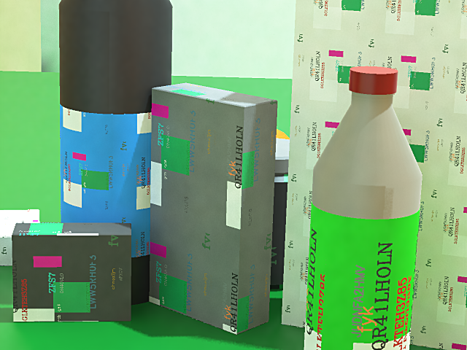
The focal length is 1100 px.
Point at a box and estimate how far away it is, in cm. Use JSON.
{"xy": [71, 272], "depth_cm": 82.4}
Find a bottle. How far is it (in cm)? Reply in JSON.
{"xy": [363, 225], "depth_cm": 67.4}
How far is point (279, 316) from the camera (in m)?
0.857
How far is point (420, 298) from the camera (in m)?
0.800
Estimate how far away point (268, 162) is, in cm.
80.7
